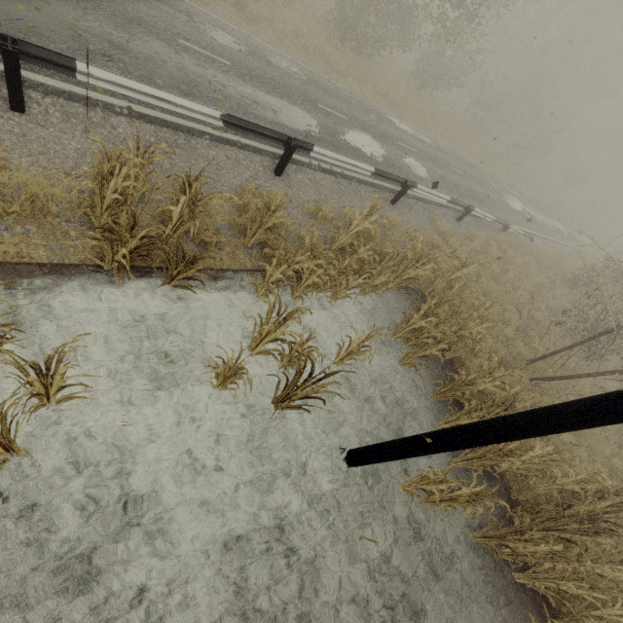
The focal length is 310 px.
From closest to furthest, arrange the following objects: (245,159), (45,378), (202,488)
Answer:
(45,378), (202,488), (245,159)

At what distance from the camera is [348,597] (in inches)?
170

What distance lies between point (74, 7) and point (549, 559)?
1427 centimetres

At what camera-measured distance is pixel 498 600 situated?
17.9ft

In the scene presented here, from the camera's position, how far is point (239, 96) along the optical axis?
8875mm

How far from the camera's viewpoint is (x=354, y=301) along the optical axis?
7762 millimetres

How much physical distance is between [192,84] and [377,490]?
33.1ft

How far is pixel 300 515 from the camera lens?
4551 mm

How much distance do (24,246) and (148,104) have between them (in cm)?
434

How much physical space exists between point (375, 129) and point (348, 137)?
10.5ft

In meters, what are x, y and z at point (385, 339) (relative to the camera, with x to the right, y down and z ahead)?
(1.82, 0.68, 7.61)

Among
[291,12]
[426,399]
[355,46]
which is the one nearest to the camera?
[426,399]

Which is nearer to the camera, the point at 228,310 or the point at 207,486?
the point at 207,486

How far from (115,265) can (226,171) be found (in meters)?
3.71

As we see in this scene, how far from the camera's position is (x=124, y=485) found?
373 centimetres

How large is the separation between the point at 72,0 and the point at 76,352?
8.29 meters

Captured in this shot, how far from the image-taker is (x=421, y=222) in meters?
12.0

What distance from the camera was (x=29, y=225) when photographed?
430 centimetres

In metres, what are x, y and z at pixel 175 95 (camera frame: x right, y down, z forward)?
(-2.63, -4.17, 6.02)

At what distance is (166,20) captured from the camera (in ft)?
29.1

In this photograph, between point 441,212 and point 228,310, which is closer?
point 228,310

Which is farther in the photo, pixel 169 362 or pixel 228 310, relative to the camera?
pixel 228 310
